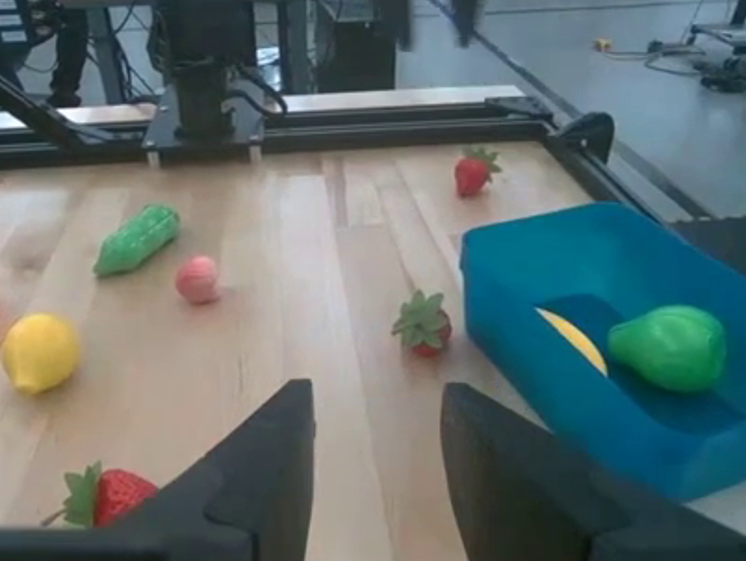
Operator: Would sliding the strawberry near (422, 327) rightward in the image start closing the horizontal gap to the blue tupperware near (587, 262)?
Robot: yes
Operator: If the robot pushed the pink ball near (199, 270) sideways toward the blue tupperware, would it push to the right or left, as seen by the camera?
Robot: right
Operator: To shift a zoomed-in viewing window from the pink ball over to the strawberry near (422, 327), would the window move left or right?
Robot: right
